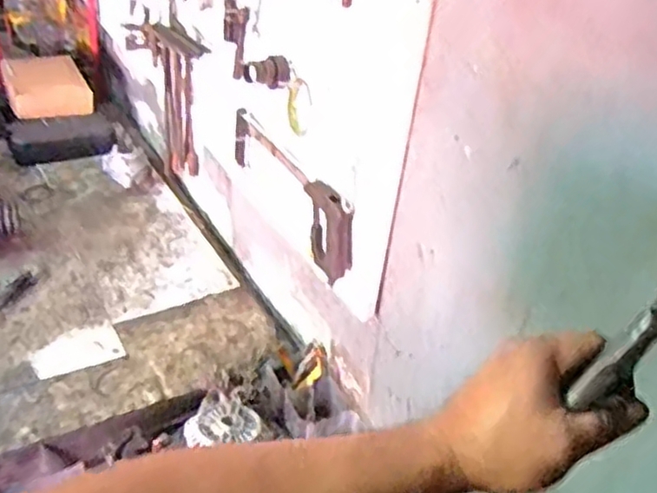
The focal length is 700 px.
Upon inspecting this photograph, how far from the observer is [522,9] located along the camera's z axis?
743 mm

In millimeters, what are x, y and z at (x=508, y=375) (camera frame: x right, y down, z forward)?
(111, 80, 431)

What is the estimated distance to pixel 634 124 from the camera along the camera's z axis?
0.662m

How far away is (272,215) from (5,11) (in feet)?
3.926

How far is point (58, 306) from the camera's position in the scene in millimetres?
1456

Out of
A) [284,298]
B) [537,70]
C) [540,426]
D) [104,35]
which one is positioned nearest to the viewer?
[540,426]

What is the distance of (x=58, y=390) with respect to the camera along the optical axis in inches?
51.56

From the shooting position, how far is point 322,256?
1.176 m

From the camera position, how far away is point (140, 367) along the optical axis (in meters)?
1.365

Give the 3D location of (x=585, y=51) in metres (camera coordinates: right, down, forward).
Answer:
(0.256, -0.194, 0.694)

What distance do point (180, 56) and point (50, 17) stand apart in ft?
3.179

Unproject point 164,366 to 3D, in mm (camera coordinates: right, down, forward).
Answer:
(-323, 237, 1373)

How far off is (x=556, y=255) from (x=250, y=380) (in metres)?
0.689

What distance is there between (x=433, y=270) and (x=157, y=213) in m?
1.015

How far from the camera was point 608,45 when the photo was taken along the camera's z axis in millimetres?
669

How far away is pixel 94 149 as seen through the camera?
2.103m

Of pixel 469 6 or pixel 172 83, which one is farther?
pixel 172 83

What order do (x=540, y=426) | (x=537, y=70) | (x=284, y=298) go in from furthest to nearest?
(x=284, y=298) → (x=537, y=70) → (x=540, y=426)

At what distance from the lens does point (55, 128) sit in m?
2.038

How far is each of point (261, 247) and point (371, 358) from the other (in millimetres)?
475

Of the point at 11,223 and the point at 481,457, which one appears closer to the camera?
the point at 481,457

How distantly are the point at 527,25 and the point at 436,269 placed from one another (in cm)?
37.5
